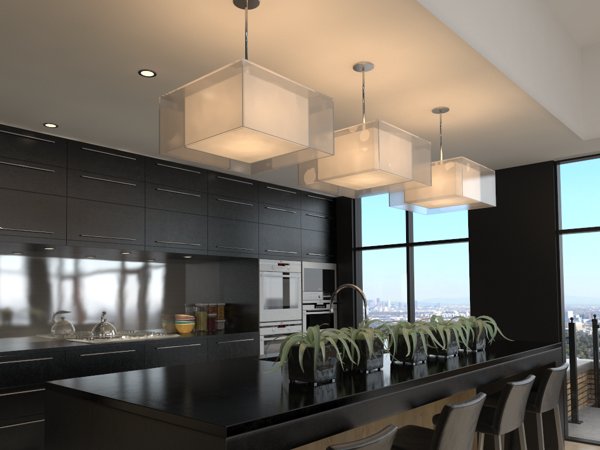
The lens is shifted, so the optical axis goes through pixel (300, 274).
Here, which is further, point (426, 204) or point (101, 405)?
point (426, 204)

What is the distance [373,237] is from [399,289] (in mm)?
769

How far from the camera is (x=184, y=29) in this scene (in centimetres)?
254

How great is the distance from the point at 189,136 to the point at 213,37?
2.70 feet

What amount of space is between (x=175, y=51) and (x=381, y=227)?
4174mm

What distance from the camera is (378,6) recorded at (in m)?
2.36

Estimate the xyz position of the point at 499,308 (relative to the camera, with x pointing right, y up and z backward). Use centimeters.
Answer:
(209, -36, -542)

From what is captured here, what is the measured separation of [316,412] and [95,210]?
134 inches

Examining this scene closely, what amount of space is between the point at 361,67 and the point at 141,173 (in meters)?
2.54

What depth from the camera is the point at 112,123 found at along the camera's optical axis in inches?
154

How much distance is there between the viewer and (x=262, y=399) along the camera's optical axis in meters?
1.76

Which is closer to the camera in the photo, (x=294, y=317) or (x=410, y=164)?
(x=410, y=164)

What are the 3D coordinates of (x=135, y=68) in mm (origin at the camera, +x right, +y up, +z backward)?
(-946, 1184, -2977)

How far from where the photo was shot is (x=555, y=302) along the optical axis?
16.6 feet

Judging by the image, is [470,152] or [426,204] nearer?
[426,204]

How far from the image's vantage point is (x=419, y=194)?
11.4 ft

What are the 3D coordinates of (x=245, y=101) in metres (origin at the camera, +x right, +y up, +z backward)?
(-0.20, 0.64, -1.91)

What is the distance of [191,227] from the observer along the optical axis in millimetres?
5130

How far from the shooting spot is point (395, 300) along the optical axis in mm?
6368

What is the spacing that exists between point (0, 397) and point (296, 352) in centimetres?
282

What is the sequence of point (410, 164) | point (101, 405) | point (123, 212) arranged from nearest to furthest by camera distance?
point (101, 405)
point (410, 164)
point (123, 212)

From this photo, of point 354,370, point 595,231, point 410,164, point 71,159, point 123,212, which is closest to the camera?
point 354,370

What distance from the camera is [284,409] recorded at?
5.27 feet
